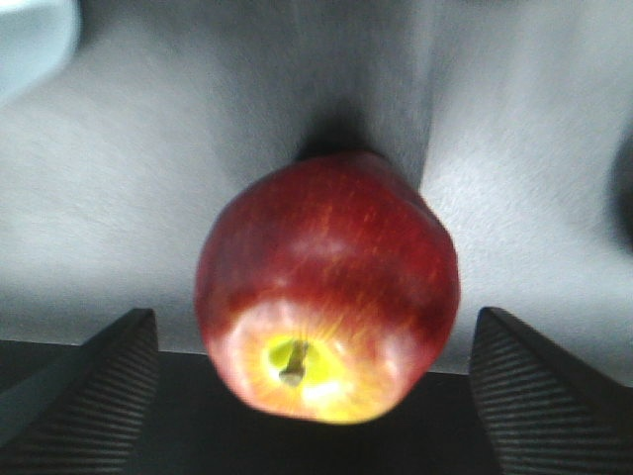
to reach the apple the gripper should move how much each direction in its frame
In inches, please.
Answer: Right 0.1 in, up 0.7 in, forward 0.0 in.
